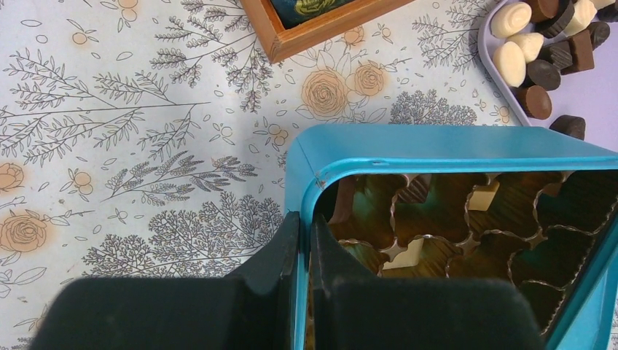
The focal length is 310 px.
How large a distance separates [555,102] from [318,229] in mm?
321

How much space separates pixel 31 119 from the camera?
0.210 m

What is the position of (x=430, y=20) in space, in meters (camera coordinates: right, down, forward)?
(0.105, -0.138, 0.273)

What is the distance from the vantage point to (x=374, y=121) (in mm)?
267

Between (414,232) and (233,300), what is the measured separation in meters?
0.171

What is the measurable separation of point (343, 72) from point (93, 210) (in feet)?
0.709

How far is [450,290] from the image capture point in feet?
0.109

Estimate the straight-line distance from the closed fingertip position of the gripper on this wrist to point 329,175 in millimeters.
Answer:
34

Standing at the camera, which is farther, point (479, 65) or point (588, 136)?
point (588, 136)

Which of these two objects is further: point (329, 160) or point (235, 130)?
point (235, 130)

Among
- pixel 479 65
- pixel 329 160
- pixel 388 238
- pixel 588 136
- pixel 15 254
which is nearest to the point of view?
pixel 329 160

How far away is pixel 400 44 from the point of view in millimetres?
268

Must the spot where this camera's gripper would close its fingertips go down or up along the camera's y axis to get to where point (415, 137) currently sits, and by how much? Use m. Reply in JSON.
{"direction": "up", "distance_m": 0.040}

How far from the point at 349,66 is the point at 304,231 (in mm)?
180

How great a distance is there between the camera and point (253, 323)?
0.138ft

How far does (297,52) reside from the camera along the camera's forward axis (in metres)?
0.245

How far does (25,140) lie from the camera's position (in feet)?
0.690

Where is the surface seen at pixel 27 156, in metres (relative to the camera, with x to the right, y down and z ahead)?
(-0.193, -0.015, 0.211)

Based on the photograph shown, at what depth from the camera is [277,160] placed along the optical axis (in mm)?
250

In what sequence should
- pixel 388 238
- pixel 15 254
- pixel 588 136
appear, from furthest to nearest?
pixel 588 136
pixel 15 254
pixel 388 238

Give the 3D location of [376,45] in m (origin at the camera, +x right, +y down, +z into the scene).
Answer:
(0.056, -0.112, 0.263)

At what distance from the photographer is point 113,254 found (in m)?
0.227

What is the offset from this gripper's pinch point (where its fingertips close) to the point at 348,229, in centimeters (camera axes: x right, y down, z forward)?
(2.3, 0.9, 2.4)

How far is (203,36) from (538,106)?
0.966ft

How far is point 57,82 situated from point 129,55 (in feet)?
0.166

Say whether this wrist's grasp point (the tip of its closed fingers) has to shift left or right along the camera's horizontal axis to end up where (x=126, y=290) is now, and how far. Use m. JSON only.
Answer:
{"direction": "left", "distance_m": 0.017}

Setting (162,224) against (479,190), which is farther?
(162,224)
